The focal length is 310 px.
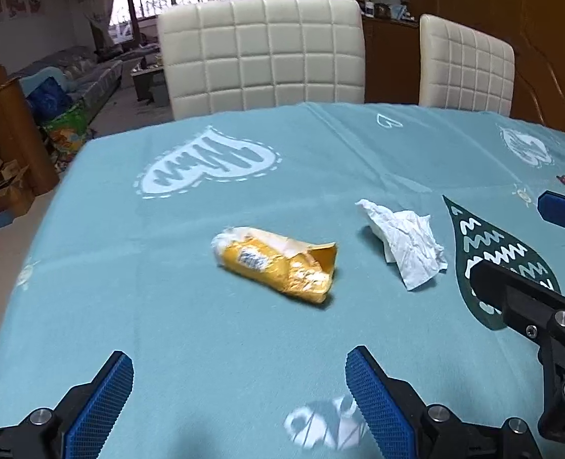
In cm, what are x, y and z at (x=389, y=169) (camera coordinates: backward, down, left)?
(-34.2, -7.1, -12.4)

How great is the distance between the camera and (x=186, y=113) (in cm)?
54.3

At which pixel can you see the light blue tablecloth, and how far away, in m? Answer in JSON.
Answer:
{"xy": [189, 318], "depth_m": 0.197}

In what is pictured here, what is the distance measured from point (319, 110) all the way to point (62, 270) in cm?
41.5

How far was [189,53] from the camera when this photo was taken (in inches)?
18.98

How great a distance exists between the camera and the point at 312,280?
20.2cm

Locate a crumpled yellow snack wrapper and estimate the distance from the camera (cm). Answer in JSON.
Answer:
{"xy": [276, 263], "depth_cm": 20.7}

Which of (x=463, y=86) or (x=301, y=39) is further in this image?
(x=463, y=86)

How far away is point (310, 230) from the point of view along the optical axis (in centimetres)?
26.2

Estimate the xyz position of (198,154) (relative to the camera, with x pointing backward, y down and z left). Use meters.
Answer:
(-0.364, -0.094, 0.101)

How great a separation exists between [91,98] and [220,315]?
10.790ft

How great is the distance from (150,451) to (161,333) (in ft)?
0.26

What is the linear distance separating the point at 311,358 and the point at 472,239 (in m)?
0.20

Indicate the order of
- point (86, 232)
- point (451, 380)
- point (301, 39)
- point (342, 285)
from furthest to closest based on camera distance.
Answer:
point (301, 39), point (86, 232), point (342, 285), point (451, 380)

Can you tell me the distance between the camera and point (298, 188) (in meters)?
0.31

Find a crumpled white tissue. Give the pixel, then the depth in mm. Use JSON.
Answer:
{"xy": [404, 241], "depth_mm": 219}

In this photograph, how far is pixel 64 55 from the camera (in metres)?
3.17

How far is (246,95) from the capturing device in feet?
1.83

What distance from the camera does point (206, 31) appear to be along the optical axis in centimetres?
46.9

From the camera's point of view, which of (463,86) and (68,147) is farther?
(68,147)
